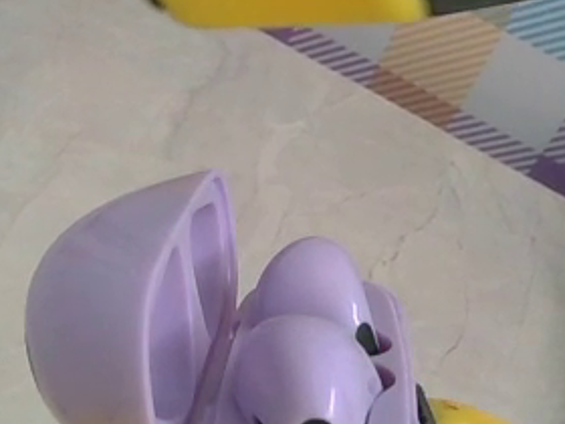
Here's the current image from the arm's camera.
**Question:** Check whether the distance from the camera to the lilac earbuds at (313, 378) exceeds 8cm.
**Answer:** No.

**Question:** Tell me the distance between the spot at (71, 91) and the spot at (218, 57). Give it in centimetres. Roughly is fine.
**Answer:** 14

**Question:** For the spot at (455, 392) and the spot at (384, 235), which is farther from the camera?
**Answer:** spot at (384, 235)

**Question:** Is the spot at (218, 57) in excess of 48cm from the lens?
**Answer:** Yes.

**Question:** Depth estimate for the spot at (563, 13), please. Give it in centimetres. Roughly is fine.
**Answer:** 66

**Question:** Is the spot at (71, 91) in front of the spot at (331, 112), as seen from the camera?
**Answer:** Yes.

